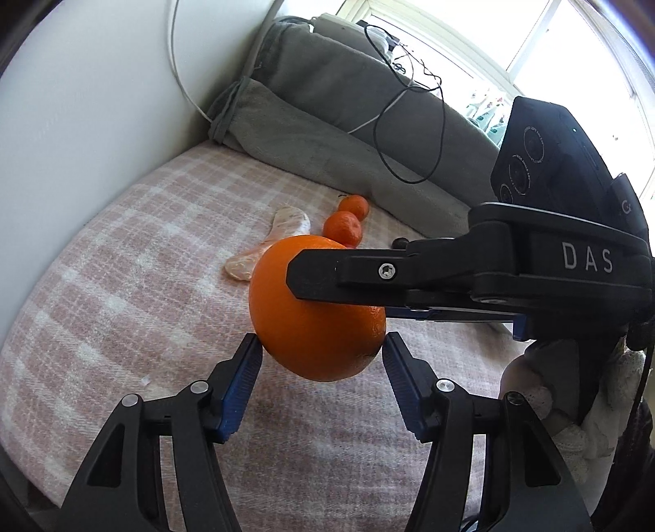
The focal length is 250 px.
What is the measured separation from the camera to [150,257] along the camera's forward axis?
153 mm

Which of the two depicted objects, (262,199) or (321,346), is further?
(262,199)

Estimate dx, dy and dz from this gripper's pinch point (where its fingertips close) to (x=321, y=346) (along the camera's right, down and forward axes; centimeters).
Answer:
(0.0, -0.6, -3.6)

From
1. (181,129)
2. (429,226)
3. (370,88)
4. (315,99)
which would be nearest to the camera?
(181,129)

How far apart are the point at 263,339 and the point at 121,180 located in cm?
22.3

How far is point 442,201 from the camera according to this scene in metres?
0.35

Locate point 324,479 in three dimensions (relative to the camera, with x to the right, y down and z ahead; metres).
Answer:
(0.001, 0.120, 0.109)

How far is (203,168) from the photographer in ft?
0.81

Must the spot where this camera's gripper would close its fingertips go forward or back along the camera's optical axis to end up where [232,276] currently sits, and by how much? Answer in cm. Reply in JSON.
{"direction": "forward", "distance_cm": 4.5}

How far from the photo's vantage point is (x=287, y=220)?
0.747 feet

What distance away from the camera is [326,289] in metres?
0.08

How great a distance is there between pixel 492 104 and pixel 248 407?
922 millimetres

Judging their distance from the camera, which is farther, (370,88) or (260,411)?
(370,88)

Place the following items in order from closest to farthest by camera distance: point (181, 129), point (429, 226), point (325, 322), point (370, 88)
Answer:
point (325, 322) → point (181, 129) → point (370, 88) → point (429, 226)

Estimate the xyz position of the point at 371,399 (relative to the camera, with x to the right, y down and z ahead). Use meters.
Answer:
(0.034, 0.089, 0.158)

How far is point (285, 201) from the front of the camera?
26.7 centimetres

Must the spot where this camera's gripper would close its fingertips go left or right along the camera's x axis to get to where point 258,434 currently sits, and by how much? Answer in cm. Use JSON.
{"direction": "left", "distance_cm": 3.5}

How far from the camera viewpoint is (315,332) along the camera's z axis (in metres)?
0.09

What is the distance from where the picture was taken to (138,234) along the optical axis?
0.518ft

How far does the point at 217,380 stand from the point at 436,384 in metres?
0.07

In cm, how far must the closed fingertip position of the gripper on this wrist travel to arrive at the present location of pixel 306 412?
5.1

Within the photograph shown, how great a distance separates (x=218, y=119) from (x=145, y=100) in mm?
121

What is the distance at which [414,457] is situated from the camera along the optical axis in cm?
13.6

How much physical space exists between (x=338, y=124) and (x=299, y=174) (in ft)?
0.36

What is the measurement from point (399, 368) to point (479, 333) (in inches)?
10.38

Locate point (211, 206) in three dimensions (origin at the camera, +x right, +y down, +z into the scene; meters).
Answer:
(-0.105, -0.062, 0.215)

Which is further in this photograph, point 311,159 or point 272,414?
point 311,159
